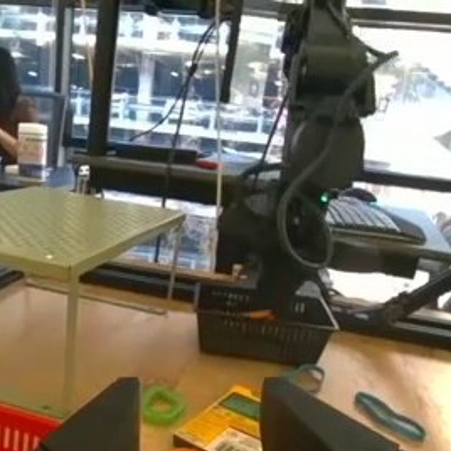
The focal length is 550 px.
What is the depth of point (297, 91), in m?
0.54
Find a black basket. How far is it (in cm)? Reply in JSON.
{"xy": [286, 339], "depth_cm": 58.0}
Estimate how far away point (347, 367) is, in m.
0.61
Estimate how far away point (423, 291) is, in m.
0.69
